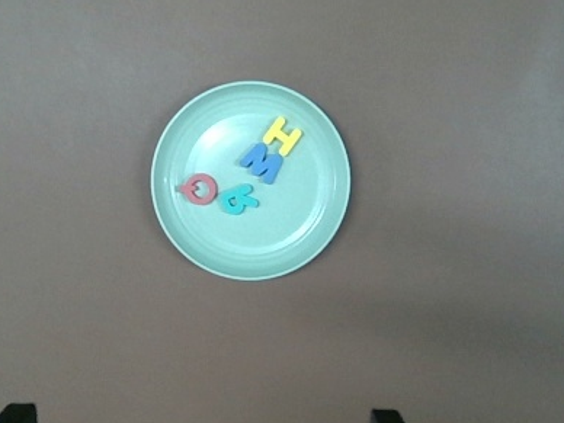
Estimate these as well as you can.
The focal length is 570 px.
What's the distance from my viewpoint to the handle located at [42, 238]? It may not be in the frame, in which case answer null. null
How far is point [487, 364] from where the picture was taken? 620 millimetres
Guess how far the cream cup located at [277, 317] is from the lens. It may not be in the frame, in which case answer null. null
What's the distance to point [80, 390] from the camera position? 612 millimetres
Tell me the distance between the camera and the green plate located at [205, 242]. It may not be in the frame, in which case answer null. 588 millimetres
